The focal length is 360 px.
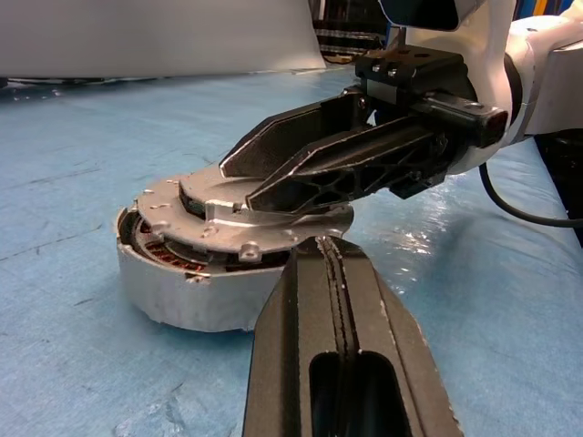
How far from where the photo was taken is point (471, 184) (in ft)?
1.042

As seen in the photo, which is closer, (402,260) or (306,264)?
(306,264)

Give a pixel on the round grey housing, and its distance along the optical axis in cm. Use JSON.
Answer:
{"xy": [183, 296], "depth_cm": 11.8}

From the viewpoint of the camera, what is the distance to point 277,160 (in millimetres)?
162

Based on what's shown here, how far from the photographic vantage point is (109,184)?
26.0 cm

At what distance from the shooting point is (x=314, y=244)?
3.75 inches

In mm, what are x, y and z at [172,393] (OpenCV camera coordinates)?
(-40, 57, 118)

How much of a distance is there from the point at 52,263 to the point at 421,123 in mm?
181

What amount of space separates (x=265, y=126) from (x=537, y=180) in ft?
1.028

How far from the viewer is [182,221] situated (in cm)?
13.1

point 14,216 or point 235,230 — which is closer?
point 235,230

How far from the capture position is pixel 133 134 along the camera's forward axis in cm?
37.2

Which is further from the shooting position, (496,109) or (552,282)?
(552,282)

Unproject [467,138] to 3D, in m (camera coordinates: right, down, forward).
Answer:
(0.065, -0.031, 0.131)

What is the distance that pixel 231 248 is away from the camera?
120 mm

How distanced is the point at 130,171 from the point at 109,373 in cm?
19.8

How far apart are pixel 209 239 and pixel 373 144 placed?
0.067 metres

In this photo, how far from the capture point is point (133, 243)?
0.419 ft
